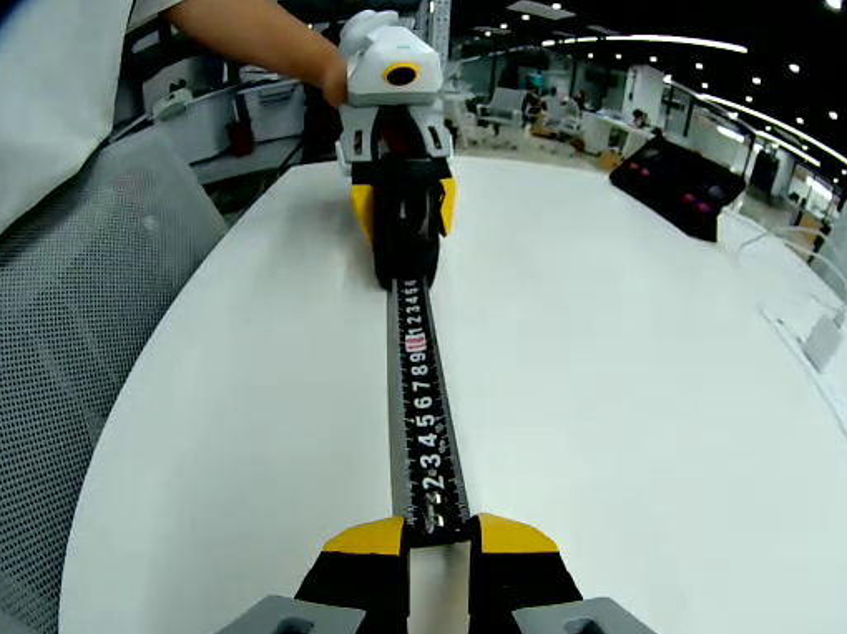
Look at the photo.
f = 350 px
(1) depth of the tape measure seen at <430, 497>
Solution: 11.8 centimetres
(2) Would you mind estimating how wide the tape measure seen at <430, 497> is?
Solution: 2.7 centimetres
